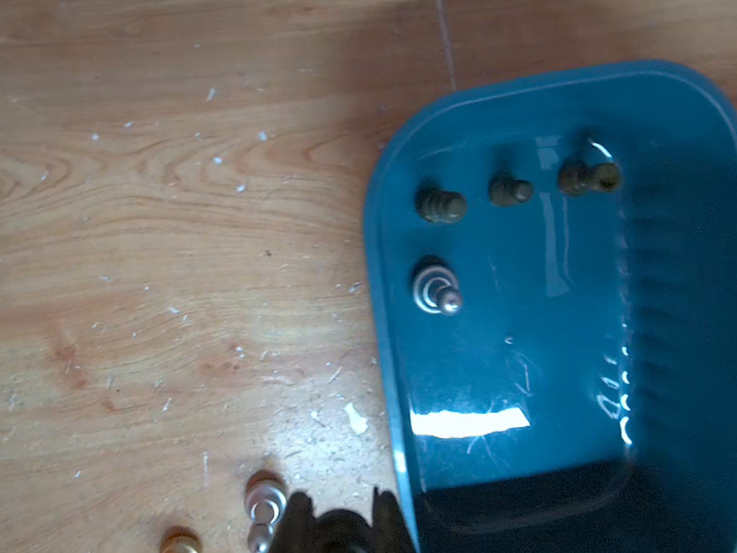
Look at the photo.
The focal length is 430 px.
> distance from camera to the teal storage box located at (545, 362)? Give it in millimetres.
265 mm
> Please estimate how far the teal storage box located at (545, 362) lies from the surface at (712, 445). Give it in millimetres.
82 mm
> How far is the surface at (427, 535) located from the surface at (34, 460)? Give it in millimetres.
232 mm
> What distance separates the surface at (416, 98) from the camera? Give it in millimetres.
233 mm
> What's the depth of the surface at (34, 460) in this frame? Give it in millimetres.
238 mm
